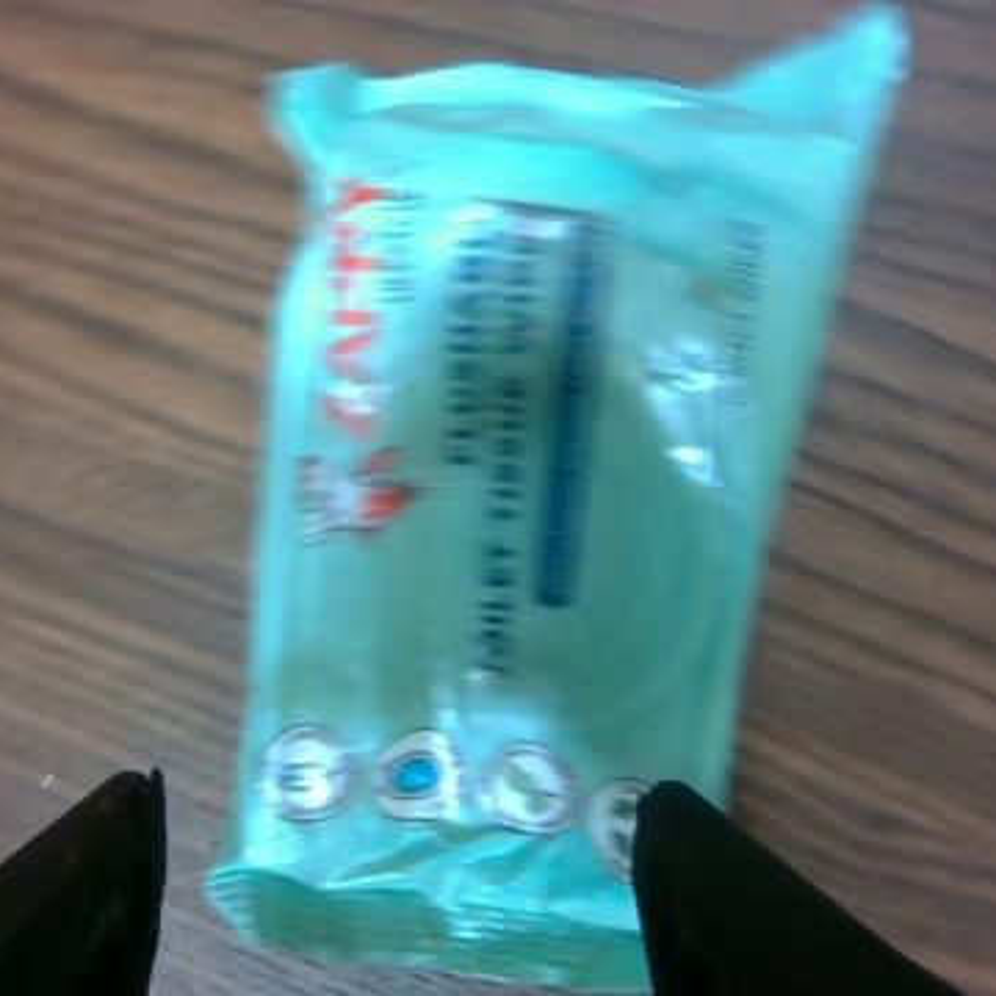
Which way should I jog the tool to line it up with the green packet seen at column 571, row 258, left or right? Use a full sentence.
The side of the gripper that the green packet seen at column 571, row 258 is on is the right.
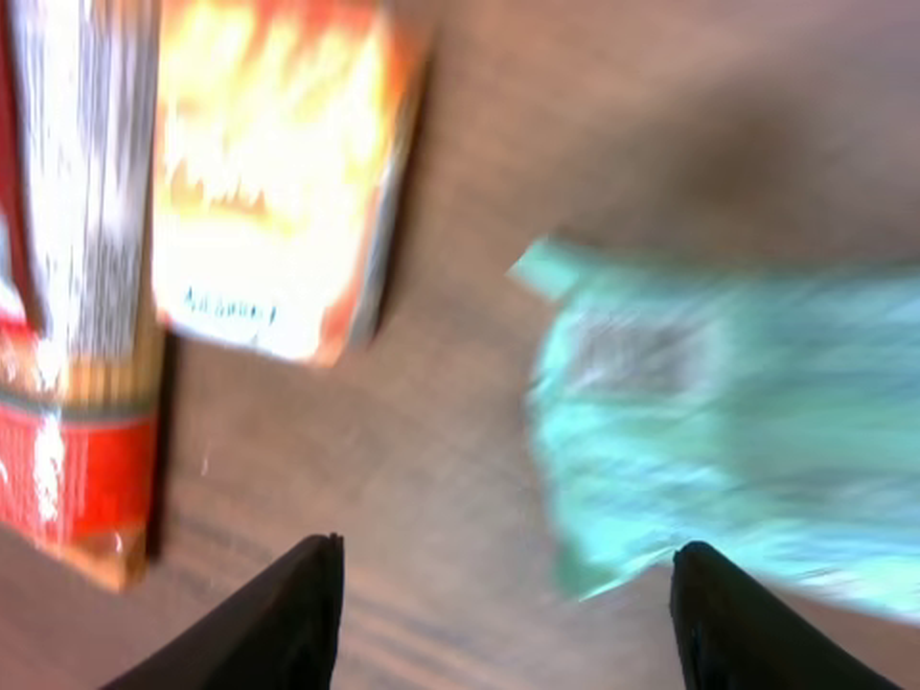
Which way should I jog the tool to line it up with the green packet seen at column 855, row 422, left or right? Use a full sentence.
The side of the gripper that the green packet seen at column 855, row 422 is on is the right.
